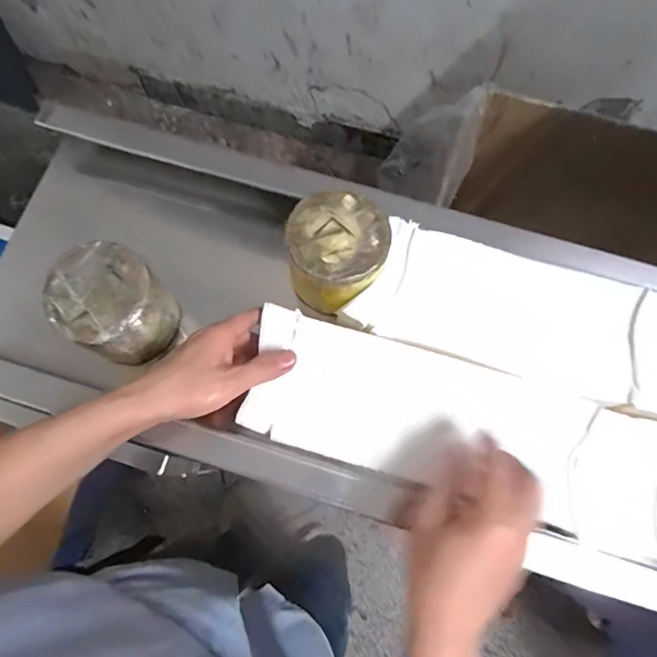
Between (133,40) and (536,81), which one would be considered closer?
(536,81)

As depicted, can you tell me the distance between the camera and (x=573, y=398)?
0.43 metres

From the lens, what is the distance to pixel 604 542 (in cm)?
39.9

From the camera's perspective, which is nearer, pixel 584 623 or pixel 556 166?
pixel 556 166

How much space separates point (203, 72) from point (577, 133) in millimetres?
1086

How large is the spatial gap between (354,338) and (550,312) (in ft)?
0.60

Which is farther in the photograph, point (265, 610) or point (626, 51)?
point (626, 51)

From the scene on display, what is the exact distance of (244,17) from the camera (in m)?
1.21

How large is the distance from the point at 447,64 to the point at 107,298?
108.0cm

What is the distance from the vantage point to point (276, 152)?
157.9 centimetres

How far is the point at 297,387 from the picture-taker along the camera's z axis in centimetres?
44.1

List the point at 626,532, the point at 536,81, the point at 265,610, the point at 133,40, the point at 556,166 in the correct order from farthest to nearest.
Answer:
the point at 133,40, the point at 536,81, the point at 556,166, the point at 265,610, the point at 626,532

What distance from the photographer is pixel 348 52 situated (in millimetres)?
1181

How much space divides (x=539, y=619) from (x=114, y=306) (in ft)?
4.06

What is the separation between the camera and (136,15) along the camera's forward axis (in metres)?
1.28

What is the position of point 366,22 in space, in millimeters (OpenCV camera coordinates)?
(88, -702, 1108)

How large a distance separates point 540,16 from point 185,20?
865 mm

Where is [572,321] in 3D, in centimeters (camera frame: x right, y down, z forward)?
(22.3, -0.7, 44.3)

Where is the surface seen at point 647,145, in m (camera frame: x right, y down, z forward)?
(0.477, -0.274, 0.723)

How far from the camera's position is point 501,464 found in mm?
365

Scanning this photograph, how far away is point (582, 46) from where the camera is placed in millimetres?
1030

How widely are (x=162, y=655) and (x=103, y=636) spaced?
0.157 feet

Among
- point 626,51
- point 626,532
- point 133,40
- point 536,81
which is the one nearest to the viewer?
point 626,532
